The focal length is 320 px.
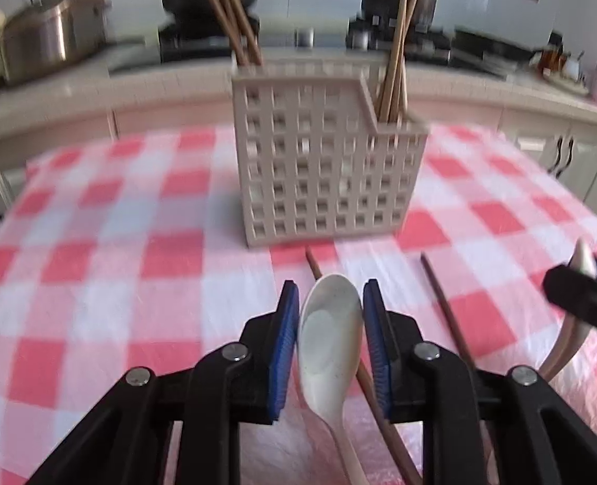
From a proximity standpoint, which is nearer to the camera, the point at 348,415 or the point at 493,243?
the point at 348,415

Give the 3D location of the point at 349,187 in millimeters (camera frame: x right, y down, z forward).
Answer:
(39, -42, 246)

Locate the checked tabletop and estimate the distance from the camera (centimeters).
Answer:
[96, 276], 24.4 centimeters

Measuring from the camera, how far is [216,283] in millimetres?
248

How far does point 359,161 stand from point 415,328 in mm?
165

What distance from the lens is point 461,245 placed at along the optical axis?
28.2 cm

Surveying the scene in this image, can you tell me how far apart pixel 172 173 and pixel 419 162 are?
28.4 centimetres

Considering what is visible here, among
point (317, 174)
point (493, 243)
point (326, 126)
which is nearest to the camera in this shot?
point (326, 126)

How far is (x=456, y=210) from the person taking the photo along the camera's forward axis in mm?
325

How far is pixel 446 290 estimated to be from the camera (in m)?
0.24

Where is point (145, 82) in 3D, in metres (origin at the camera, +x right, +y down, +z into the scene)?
(-0.227, -0.221, 0.388)

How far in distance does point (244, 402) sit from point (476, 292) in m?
0.23

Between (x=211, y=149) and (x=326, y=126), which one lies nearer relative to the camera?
(x=326, y=126)

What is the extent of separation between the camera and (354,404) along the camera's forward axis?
0.18 metres

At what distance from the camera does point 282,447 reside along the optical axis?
15.7cm

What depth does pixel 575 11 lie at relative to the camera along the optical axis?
0.73 metres

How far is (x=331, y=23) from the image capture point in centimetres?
85.4

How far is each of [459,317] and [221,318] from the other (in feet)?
0.58

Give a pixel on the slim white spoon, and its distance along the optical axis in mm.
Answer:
(330, 339), 120 mm
